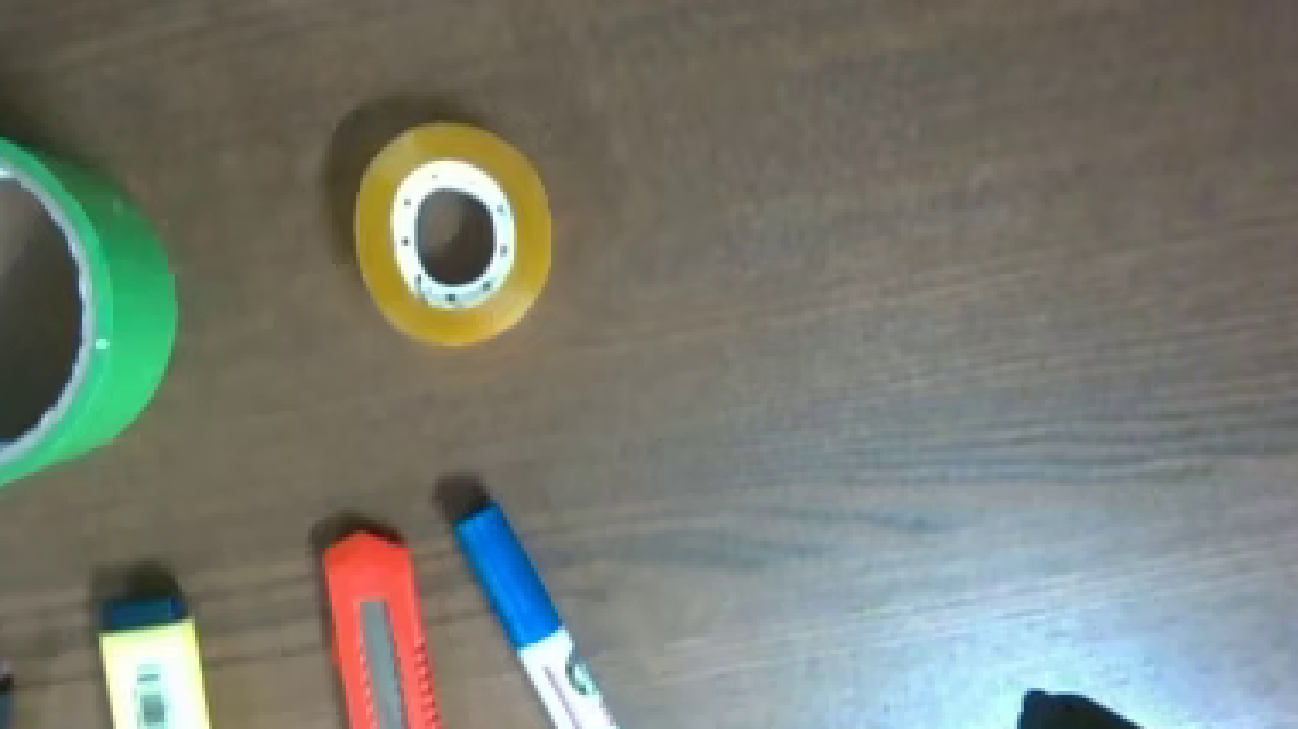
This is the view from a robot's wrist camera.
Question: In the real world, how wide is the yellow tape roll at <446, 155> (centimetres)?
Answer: 5.0 cm

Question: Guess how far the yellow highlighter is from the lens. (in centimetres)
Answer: 30.0 cm

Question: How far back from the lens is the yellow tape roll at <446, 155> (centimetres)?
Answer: 28.9 cm

